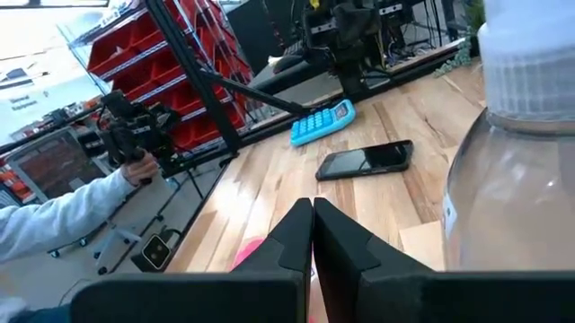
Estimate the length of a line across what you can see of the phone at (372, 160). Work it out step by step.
True size ≈ 15.3 cm
Opposite edges: (318, 169), (411, 154)
Size in the image = √((411 − 318)² + (169 − 154)²) = 94 px
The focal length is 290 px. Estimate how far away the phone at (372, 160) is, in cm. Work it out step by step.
Depth = focal length × true size ÷ size in the image = 290 × 15.3 ÷ 94 = 47.2 cm
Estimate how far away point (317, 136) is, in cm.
65.2
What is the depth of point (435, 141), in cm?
44.5
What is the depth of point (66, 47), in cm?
383.9
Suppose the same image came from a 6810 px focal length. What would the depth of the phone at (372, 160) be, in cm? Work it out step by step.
Depth = focal length × true size ÷ size in the image = 6810 × 15.3 ÷ 94 = 1108.4 cm
